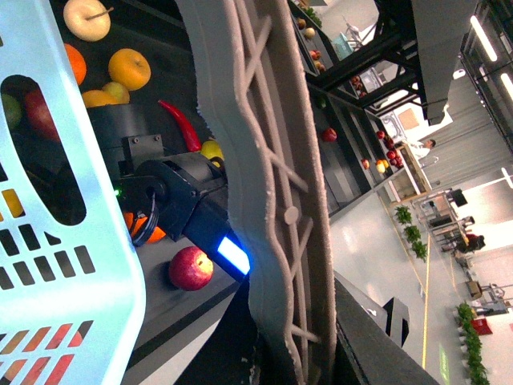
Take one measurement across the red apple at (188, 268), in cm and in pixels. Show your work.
Physical span: about 7.5 cm
Edges: (175, 255), (205, 285)
Span in the image = sqrt((205 - 175)^2 + (285 - 255)^2) = 42 px
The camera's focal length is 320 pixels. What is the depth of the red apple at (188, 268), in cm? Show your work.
Depth = focal length * physical span / span in the image = 320 * 7.5 / 42 = 57.1 cm
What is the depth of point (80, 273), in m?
0.232
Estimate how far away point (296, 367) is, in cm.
6.3
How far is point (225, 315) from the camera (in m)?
0.069
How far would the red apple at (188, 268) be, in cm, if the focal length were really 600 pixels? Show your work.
Depth = focal length * physical span / span in the image = 600 * 7.5 / 42 = 107.1 cm
